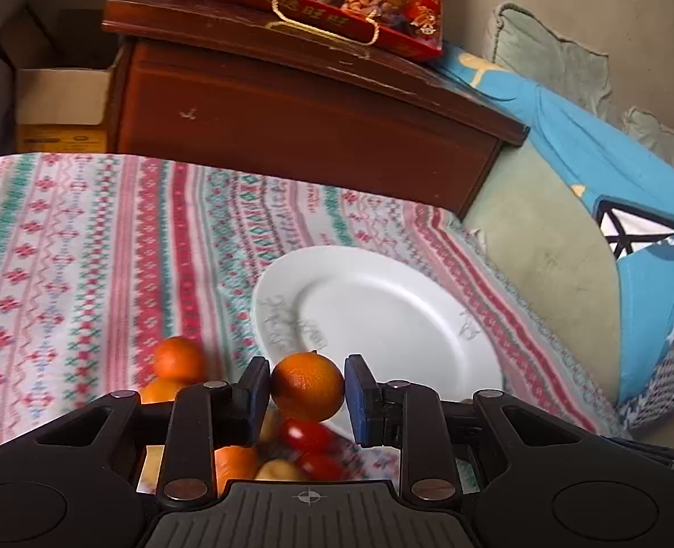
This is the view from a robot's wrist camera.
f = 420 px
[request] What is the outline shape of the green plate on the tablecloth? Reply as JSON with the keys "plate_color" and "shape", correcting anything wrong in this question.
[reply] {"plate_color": "white", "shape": "round"}
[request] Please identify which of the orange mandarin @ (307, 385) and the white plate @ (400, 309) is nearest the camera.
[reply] orange mandarin
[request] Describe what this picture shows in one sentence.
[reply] A black gripper holds a small orange fruit above a patterned tablecloth with a white plate and more fruit on it, with brown wooden furniture behind.
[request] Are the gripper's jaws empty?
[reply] No, they hold an orange fruit.
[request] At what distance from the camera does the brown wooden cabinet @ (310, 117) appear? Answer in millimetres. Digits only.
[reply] 401
